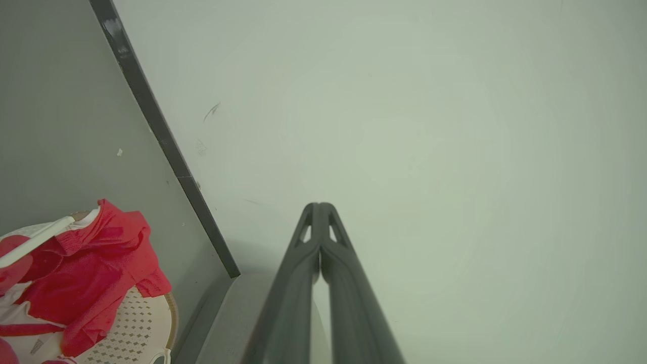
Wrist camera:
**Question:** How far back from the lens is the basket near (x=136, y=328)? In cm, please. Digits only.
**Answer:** 40.1

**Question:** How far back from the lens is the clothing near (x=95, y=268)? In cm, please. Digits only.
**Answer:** 32.9

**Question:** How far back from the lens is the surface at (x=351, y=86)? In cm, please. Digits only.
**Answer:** 47.2

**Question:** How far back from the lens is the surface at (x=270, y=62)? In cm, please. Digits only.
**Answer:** 46.4

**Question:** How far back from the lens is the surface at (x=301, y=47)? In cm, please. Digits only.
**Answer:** 44.5

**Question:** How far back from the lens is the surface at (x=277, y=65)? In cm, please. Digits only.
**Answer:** 46.6

